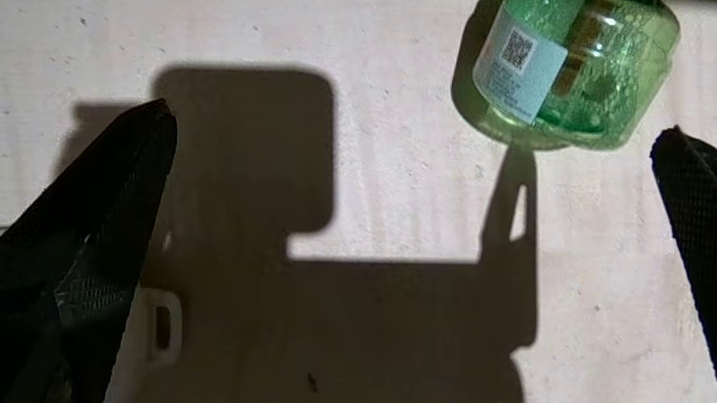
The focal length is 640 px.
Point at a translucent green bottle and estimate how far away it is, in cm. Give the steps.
Pixel: (570, 69)
Edge pixels: (493, 26), (652, 97)
Apparent span = √((652 − 493)² + (97 − 26)²) = 174 px
Real span ≈ 4.4 cm
Depth = focal length × real span ÷ apparent span = 640 × 4.4 ÷ 174 = 16.2 cm
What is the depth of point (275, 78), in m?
0.192
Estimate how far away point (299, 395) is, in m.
0.193
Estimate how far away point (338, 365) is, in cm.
19.5
